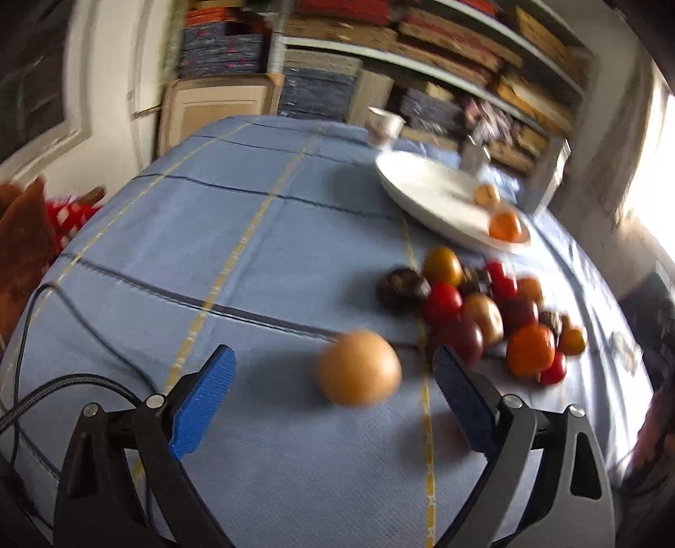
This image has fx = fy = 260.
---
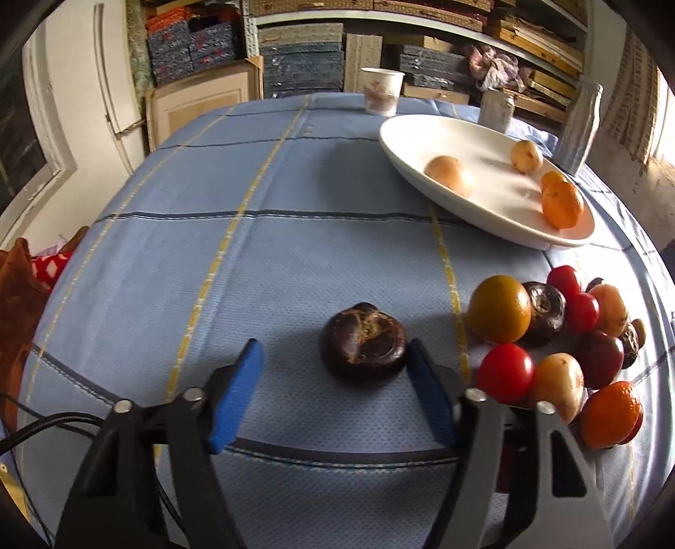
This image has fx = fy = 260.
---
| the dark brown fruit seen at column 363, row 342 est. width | 1.5 inches |
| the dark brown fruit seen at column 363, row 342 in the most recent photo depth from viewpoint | 4.3 inches |
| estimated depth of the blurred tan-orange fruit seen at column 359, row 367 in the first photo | 4.8 inches |
